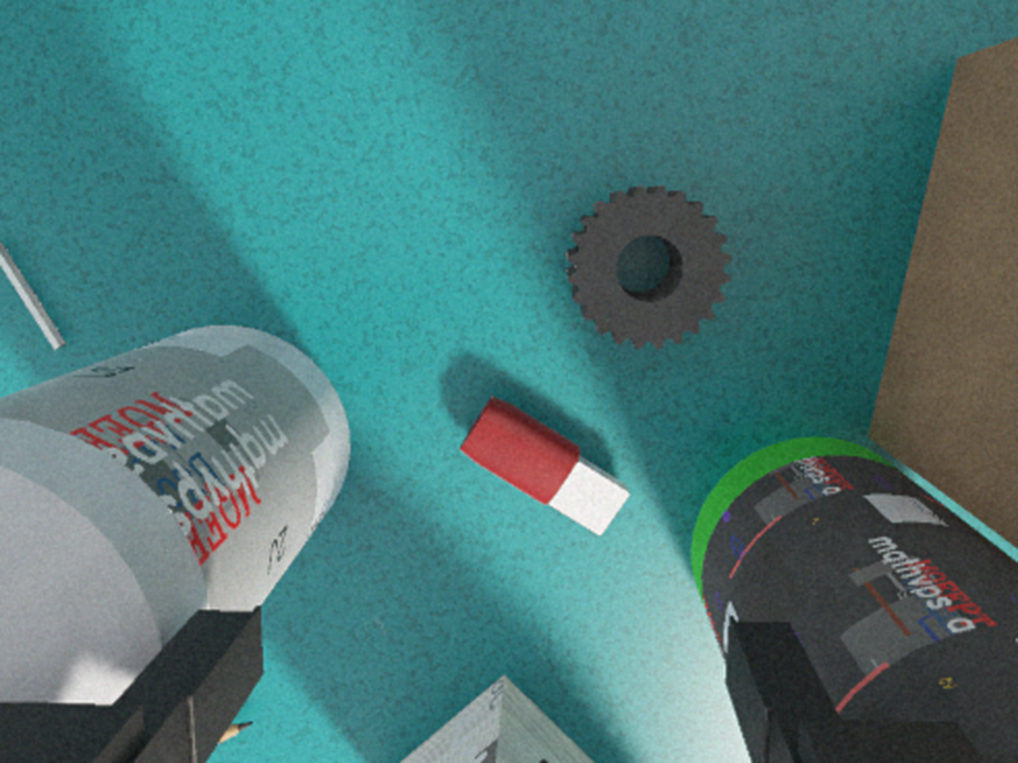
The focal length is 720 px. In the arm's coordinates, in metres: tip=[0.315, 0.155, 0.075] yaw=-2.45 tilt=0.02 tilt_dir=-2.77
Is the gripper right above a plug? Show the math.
Plug: at (542, 465)
Where the gripper would land: (517, 464)
Error right in the picture: about 0.006 m
Error up in the picture: about 0.000 m
Picture right, in the arm's axes = (cos(yaw), sin(yaw)) = (cos(-2.45), sin(-2.45)) = (-0.770, -0.638)
Picture up, in the arm's axes = (-sin(yaw), cos(yaw)) = (0.638, -0.770)
Move = error right * picture right + error up * picture up = 0.006 * (-0.770, -0.638) + 0.000 * (0.638, -0.770) = (-0.005, -0.004) m
New position = tip + move = (0.315, 0.155) + (-0.005, -0.004) = (0.310, 0.151) m
Distance to move = sqrt((-0.005)^2 + (-0.004)^2) = 0.006 m
Lined up (within 0.02 m)? 0.006 < 0.02, so yes
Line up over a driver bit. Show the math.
Driver bit: at (25, 293)
Where the gripper would land: (517, 464)
Error right in the picture: about -0.133 m
Error up in the picture: about 0.041 m
Picture right, in the arm's axes = (cos(yaw), sin(yaw)) = (cos(-2.45), sin(-2.45)) = (-0.770, -0.638)
Picture up, in the arm's axes = (-sin(yaw), cos(yaw)) = (0.638, -0.770)
Move = error right * picture right + error up * picture up = -0.133 * (-0.770, -0.638) + 0.041 * (0.638, -0.770) = (0.129, 0.053) m
New position = tip + move = (0.315, 0.155) + (0.129, 0.053) = (0.444, 0.208) m
Distance to move = sqrt(0.129^2 + 0.053^2) = 0.139 m
Lined up to begin with (within 0.02 m)? 0.139 >= 0.02, so no
